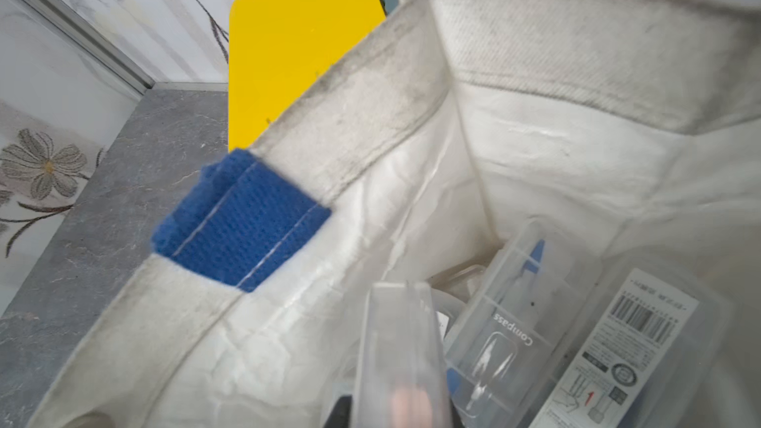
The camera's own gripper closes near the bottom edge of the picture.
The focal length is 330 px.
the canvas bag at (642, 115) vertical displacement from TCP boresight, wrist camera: 74 mm up
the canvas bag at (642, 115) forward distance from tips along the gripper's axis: 22 mm
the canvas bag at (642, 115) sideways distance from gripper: 62 mm right
